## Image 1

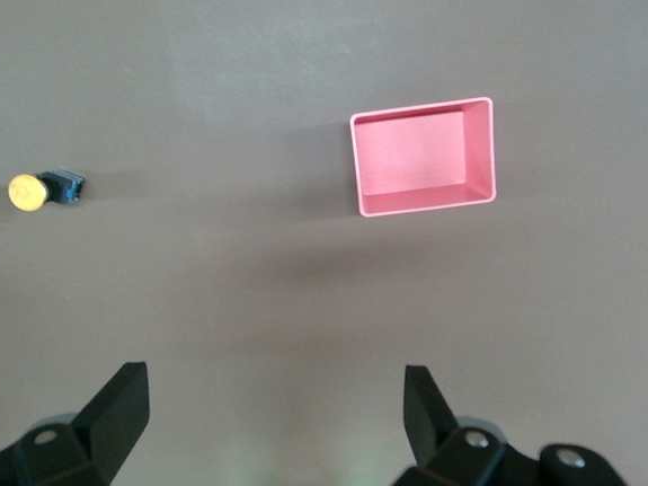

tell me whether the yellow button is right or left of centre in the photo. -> left
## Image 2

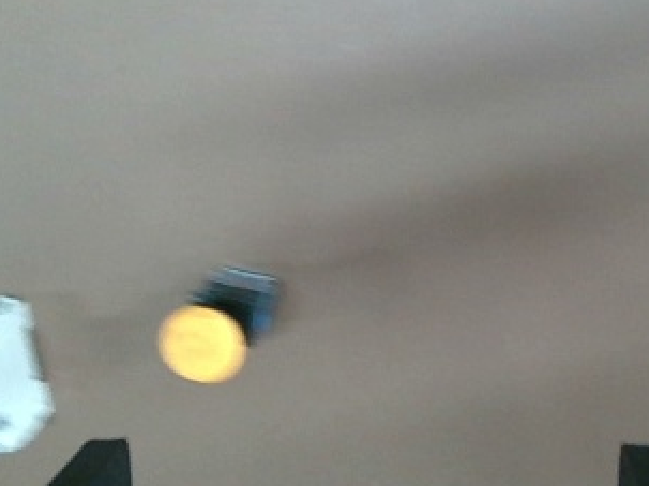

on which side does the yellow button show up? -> left
